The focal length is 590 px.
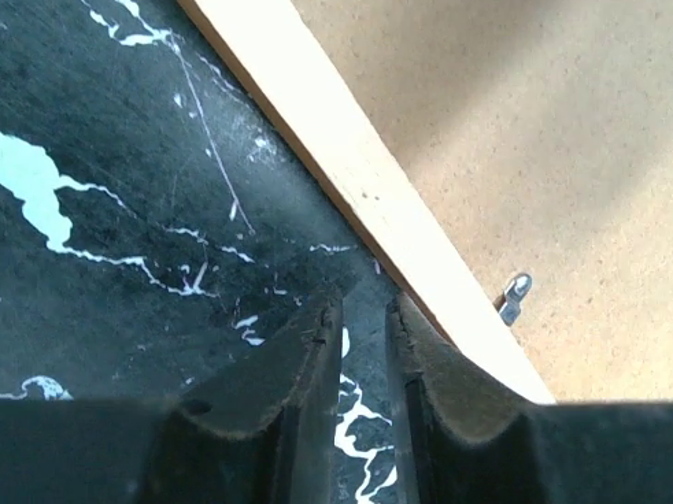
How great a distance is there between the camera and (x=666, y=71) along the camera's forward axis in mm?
164

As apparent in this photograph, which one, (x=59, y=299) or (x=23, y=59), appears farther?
(x=59, y=299)

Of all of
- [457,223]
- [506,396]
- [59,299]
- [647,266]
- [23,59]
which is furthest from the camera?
[647,266]

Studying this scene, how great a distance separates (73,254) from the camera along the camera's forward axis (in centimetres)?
13.1

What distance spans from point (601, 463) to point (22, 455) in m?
0.031

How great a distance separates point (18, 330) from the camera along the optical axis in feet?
0.436

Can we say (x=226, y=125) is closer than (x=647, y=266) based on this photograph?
Yes

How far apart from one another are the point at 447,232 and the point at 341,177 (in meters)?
0.038

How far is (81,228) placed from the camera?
12.9 centimetres

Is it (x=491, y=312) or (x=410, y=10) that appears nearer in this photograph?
(x=410, y=10)

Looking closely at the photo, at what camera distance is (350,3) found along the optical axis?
0.125 meters

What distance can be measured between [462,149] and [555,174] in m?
0.034

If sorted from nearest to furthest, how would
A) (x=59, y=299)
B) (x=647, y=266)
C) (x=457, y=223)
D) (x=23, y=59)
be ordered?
(x=23, y=59)
(x=59, y=299)
(x=457, y=223)
(x=647, y=266)

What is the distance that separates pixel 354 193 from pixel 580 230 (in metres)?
0.080

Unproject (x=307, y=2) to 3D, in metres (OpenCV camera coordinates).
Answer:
(-0.006, -0.052, 0.121)

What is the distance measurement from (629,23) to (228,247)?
0.398 feet

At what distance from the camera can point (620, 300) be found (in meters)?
0.195

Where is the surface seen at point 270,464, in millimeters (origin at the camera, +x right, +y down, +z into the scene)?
(-6, 21, 59)

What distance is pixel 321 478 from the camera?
0.378 ft

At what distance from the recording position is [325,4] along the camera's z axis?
0.123 meters

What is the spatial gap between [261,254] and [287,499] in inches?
3.38

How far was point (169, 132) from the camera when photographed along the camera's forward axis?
12.8cm

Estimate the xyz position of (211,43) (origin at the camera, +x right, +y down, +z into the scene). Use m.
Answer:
(-0.026, -0.043, 0.122)
